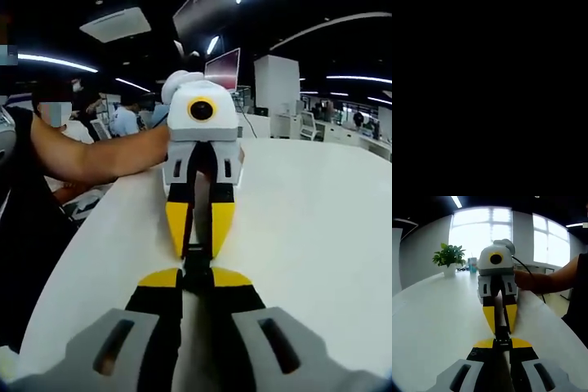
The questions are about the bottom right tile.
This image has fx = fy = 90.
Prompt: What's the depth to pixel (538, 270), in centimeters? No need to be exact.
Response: 220

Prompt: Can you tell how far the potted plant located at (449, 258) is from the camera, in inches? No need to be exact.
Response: 29

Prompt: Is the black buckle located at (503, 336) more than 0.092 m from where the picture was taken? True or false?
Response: true

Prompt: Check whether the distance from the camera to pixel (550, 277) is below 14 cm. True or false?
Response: false

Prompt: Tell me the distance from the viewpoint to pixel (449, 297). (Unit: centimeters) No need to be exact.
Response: 29

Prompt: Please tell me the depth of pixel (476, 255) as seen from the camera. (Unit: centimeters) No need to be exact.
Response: 216

